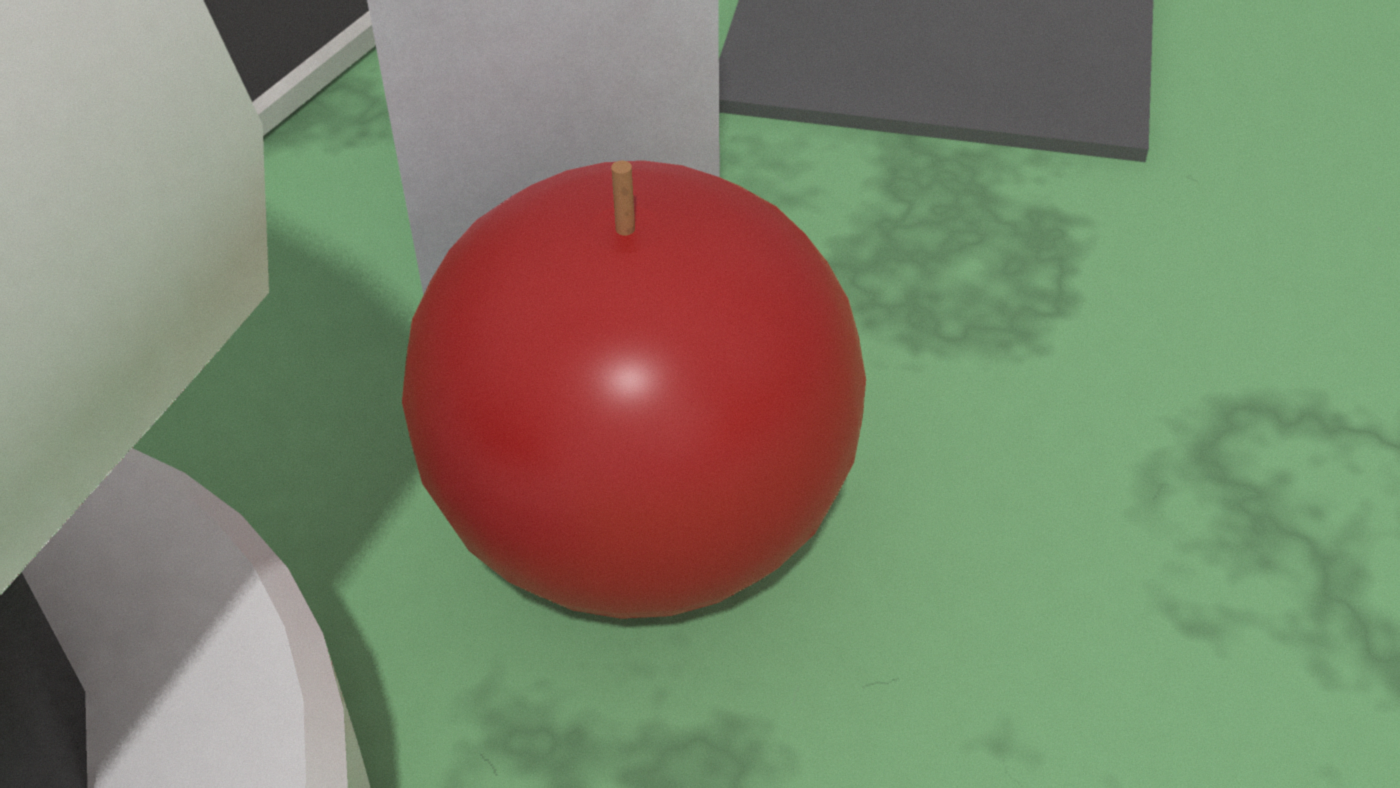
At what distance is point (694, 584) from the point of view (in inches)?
8.37

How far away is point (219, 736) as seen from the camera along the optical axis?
187 mm

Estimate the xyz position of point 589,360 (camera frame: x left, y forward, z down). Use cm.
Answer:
(1.4, 19.9, -0.4)

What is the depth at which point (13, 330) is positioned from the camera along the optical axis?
123mm

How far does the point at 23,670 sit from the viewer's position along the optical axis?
16.6 cm

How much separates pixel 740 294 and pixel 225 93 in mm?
81

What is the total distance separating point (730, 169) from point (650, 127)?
56 millimetres

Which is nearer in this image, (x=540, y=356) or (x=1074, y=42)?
(x=540, y=356)

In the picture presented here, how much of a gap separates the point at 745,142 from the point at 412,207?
8.2 cm

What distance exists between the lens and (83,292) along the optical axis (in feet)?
0.421

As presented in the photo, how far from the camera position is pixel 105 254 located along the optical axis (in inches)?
5.11

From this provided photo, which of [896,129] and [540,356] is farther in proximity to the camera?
[896,129]

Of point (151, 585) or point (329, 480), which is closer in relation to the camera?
point (151, 585)

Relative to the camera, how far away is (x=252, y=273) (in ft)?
0.511

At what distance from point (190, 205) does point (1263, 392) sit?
190 millimetres

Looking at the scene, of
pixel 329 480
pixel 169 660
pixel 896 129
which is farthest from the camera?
pixel 896 129

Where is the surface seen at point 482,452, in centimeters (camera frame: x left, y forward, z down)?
(2.7, 20.5, 0.7)

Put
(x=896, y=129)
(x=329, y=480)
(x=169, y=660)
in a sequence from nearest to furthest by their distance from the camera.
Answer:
(x=169, y=660) < (x=329, y=480) < (x=896, y=129)

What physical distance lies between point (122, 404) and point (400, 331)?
139 mm

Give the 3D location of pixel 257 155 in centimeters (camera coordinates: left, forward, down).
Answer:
(4.0, 14.6, -2.1)

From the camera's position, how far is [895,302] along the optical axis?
11.19 inches

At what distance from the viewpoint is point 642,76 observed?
24.8 cm

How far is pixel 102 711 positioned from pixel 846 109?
0.609 feet
